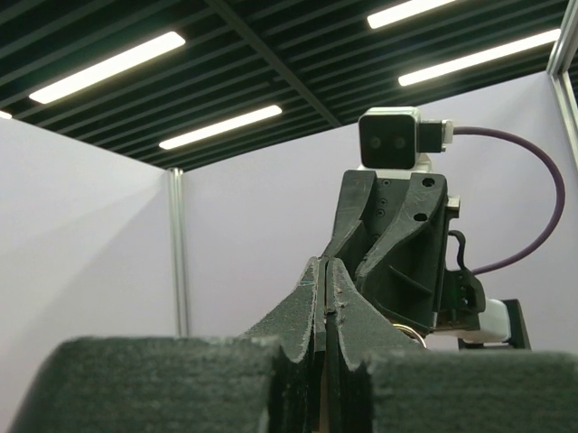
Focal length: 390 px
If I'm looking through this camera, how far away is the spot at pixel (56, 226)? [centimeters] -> 86.8cm
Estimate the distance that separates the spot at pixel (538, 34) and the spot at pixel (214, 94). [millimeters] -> 2472mm
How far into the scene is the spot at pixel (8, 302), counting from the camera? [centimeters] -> 76.0cm
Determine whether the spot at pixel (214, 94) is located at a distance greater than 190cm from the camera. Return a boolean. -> True
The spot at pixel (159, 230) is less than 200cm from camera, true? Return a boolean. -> True
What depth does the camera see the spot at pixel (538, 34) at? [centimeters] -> 254.8cm
